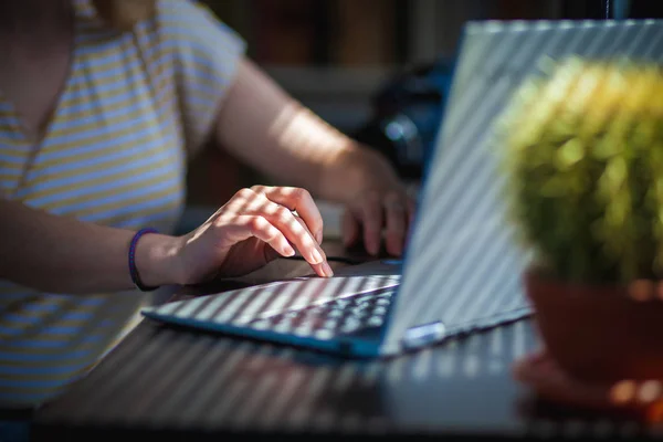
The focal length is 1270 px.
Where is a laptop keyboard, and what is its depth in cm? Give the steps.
Location: (332, 316)
Opposite edges: (249, 324), (388, 307)
Apparent size = √((388 − 249)² + (324 − 307)²) = 140 px
True size ≈ 12.0 cm
Depth = focal length × true size ÷ apparent size = 1270 × 12.0 ÷ 140 = 108.9 cm
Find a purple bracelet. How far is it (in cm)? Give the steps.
Location: (134, 260)
Opposite edges: (138, 288), (140, 229)
Apparent size = √((140 − 138)² + (288 − 229)²) = 59 px
True size ≈ 6.3 cm
Depth = focal length × true size ÷ apparent size = 1270 × 6.3 ÷ 59 = 135.6 cm
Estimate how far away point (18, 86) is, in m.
1.67
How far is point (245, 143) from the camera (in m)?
1.88
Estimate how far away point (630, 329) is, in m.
0.88
